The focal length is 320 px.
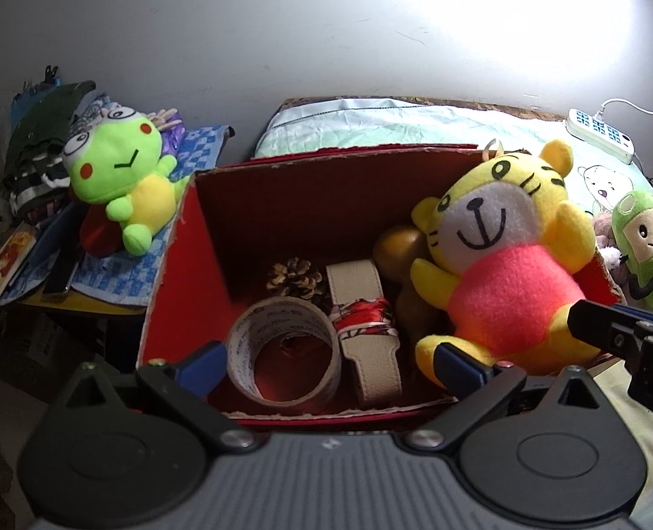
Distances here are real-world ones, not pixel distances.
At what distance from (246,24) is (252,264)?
19.76 inches

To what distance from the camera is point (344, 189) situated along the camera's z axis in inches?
10.28

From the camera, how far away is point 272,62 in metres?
0.550

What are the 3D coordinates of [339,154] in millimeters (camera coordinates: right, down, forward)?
(10, -86, 241)

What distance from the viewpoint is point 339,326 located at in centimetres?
25.7

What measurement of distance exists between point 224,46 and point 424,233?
0.564 metres

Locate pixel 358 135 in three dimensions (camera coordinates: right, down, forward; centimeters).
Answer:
(5.2, -21.0, 49.0)

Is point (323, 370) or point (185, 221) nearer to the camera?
point (185, 221)

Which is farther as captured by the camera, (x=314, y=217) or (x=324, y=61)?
(x=324, y=61)

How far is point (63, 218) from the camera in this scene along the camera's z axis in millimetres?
418

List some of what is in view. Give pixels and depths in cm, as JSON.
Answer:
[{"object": "banded strap", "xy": [363, 325], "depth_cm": 25.1}, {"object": "red box", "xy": [168, 290], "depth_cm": 18.8}, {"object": "tape roll", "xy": [283, 351], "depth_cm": 27.3}, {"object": "pine cone", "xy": [296, 277], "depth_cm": 27.8}]

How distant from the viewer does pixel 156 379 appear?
0.272 feet

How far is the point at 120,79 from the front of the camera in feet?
1.794

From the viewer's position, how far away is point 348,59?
54.0 centimetres

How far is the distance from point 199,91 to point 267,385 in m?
0.636

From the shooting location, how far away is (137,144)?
0.335m

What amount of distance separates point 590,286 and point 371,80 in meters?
0.571

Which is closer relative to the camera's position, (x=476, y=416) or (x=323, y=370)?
(x=476, y=416)
